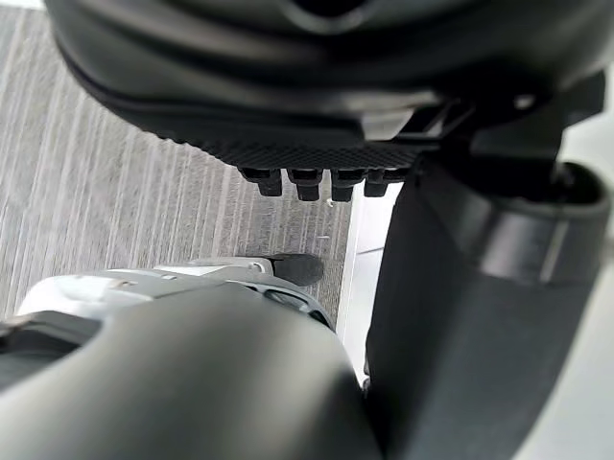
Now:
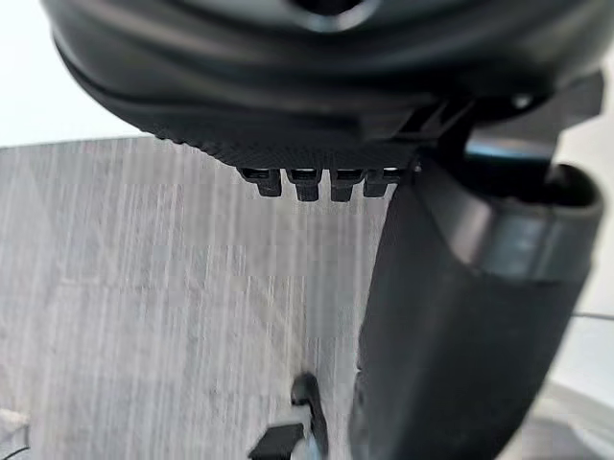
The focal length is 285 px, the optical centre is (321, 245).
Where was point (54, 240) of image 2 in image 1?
out of view
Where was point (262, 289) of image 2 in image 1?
[113, 219]
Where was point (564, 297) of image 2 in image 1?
on the gripper
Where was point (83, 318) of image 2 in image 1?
out of view
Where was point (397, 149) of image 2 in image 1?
on the gripper
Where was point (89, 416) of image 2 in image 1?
out of view
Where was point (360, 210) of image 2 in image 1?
hidden
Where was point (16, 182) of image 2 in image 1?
out of view
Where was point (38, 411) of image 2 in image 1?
out of view
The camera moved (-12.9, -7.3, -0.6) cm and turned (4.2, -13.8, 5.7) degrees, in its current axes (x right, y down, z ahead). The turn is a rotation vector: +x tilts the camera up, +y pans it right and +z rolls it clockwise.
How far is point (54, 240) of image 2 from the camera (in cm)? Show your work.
In image 1: out of view, so can't triangulate
Estimated depth: about 75.8 cm
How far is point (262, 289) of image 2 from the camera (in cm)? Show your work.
In image 1: (113, 219)
Lens distortion: small
Without the rotation = (113, 219) rotated by (-4.2, 13.8, -5.7) degrees = (204, 257)
Parallax in x = 204 - 262 = -58 px
Pixels from centre = 204 - 321 = -117 px
Depth = (focal length * move right - pixels from centre * move ahead) / parallax = (285 * (-12.9) - (-117) * (-0.6)) / (-58) = (-3676.5 - 70.2) / (-58) = -3746.7 / (-58) = 64.6 cm
